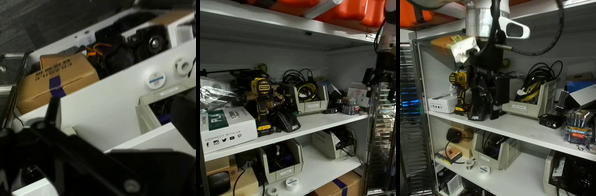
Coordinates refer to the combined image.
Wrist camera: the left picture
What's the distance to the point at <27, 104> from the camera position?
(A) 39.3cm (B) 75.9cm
B
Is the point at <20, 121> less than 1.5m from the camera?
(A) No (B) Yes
B
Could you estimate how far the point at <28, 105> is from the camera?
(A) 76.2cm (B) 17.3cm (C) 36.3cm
A
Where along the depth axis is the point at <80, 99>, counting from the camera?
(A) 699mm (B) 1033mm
A
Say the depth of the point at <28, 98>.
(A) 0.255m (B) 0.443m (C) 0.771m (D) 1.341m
C
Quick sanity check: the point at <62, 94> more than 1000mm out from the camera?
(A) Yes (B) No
B
